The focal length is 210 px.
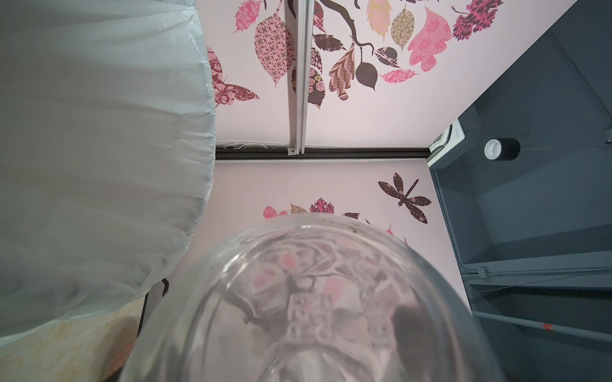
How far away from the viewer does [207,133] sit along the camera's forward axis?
26.9 cm

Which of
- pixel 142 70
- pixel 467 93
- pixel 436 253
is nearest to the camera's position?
pixel 142 70

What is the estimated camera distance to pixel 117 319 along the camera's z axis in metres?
0.466

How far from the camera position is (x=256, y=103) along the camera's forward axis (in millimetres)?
638

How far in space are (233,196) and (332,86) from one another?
486 mm

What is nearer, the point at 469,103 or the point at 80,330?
the point at 80,330

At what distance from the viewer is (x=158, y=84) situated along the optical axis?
244 mm

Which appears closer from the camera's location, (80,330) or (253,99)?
(80,330)

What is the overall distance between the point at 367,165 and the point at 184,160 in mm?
722

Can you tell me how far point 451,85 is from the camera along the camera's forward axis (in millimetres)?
586

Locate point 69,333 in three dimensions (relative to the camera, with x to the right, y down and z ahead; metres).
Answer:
(-0.412, 0.243, 0.366)

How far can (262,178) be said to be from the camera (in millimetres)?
806

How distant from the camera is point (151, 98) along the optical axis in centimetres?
24.4

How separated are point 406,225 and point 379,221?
0.330ft

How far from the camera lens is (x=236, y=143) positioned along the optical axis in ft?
2.674

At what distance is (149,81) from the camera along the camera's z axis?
24.0 cm

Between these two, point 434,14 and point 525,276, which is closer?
point 434,14

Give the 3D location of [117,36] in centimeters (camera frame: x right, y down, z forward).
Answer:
(-19.1, -13.8, 21.1)

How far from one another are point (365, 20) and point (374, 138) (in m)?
0.421

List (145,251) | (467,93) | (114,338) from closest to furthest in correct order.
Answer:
1. (145,251)
2. (114,338)
3. (467,93)

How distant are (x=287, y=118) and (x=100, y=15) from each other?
0.519 meters

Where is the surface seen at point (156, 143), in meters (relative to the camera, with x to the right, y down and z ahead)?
(-0.170, -0.042, 0.238)

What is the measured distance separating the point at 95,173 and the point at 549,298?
3.675 m
